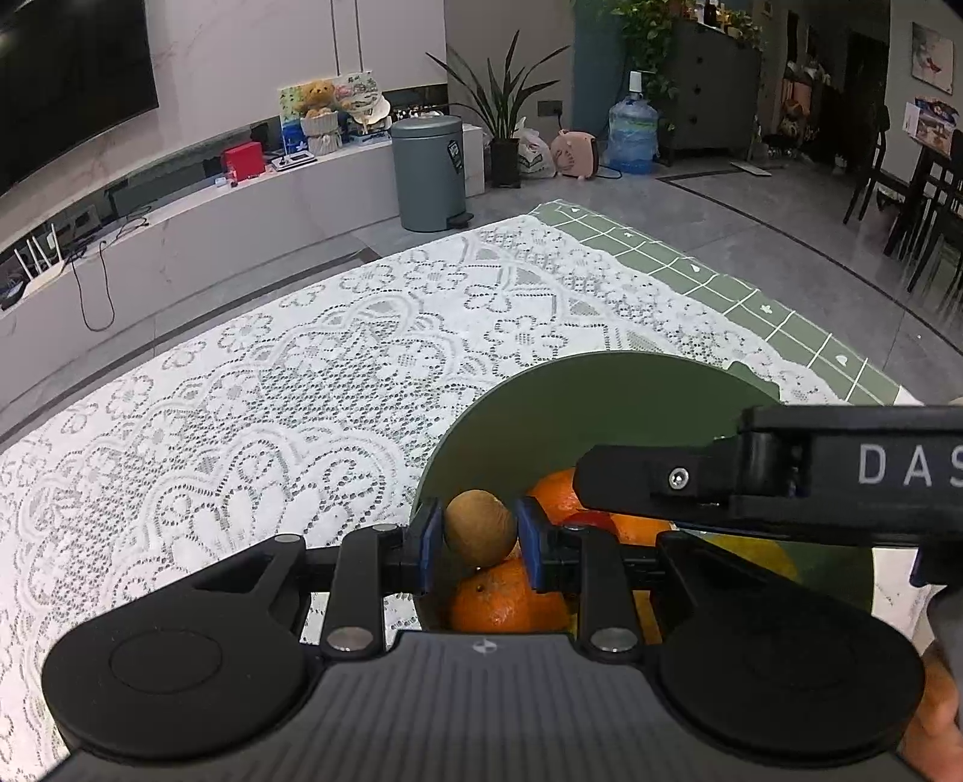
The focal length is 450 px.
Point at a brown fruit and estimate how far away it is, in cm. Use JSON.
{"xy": [479, 525], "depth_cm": 14.4}
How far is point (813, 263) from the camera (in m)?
1.434
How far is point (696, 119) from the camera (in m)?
2.159
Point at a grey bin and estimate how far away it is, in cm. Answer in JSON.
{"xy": [426, 145], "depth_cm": 129.8}
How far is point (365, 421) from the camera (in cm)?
30.4
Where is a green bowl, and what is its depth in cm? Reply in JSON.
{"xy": [536, 421], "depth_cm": 22.1}
